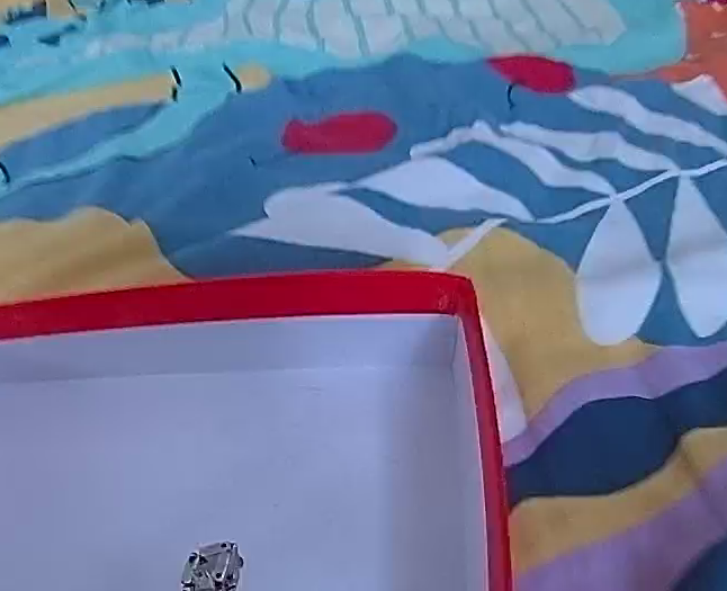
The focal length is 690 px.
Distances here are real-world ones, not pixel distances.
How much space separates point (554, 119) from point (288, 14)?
0.268 m

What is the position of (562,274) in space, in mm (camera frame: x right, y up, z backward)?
(74, 11, -254)

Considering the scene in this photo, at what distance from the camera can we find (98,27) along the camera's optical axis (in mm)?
601

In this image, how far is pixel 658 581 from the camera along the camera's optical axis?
0.163 metres

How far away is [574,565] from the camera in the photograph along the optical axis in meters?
0.174

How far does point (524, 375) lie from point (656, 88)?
0.916 ft

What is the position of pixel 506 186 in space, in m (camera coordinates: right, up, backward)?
(0.064, 0.049, -0.301)

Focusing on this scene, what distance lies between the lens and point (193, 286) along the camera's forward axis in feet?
0.706

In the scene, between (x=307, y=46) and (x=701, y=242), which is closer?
(x=701, y=242)

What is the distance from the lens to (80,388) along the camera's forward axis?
0.753 ft

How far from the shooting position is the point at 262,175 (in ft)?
1.111

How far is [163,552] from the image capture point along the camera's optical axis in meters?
0.183

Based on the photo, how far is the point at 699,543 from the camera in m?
0.166

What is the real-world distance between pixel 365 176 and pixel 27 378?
17.9 centimetres

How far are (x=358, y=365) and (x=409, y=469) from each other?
0.042 m

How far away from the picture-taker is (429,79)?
409 mm

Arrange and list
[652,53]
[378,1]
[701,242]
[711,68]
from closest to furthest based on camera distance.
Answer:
[701,242] < [711,68] < [652,53] < [378,1]

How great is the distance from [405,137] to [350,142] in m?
0.029

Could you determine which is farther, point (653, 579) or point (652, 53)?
point (652, 53)

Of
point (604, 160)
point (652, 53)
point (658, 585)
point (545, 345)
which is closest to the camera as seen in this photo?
point (658, 585)

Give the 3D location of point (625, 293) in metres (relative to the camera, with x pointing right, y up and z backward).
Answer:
(0.097, 0.005, -0.247)

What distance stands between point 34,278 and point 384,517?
0.629ft

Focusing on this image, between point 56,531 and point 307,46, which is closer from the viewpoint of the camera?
point 56,531
